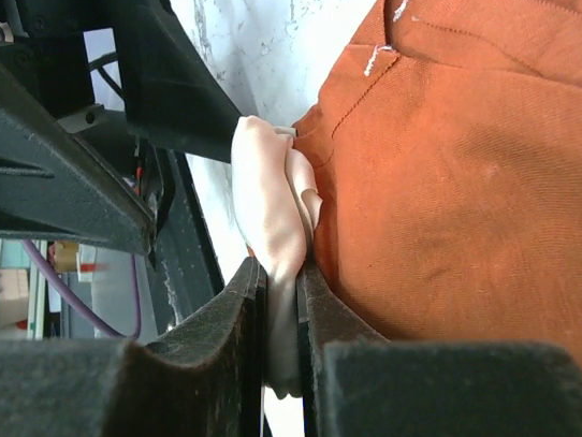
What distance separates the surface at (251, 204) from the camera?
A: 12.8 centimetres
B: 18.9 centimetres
A
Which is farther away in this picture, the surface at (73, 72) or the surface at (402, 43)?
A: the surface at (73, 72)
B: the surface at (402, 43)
A
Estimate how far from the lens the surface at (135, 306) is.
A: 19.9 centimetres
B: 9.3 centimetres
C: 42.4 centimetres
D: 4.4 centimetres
C
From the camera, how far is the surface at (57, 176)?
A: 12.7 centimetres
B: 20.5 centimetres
A
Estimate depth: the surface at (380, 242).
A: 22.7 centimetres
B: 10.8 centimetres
B
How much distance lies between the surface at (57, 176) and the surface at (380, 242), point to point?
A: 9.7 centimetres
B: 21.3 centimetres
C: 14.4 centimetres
A
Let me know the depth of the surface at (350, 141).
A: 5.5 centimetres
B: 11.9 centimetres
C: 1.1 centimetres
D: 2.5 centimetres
B
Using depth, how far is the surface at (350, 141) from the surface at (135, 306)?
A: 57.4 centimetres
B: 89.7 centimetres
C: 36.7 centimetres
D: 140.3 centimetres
C
